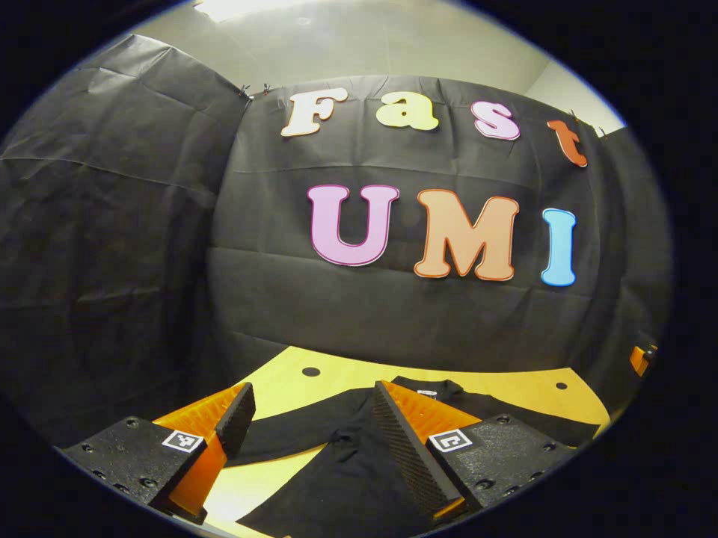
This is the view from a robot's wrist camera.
1. Report the depth value at pixel 245,368. Round it.
Its depth is about 0.79 metres.
2. How long would a straight line from the yellow wooden desk at 287,388 to the black short-sleeved fabric garment at 354,447 be? Round it.
About 0.25 metres.
3. Give me the depth of the yellow wooden desk at 287,388. Round it.
About 0.48 metres.
4. How far away from the viewer does pixel 237,269 sit? Round it.
0.78 metres, roughly.
5. What's the as-the-crow-flies distance from pixel 245,368 to pixel 237,269? Round it.
About 0.46 metres, straight-line.
6. Give the 3D distance separating pixel 456,243 and pixel 485,174. Round it.
About 0.29 metres.
7. Less than 0.15 metres from the camera: is that where the black short-sleeved fabric garment at 354,447 is?
no
8. What's the z-distance of pixel 456,243 from the camera? Round it.
Estimated at 0.67 metres.
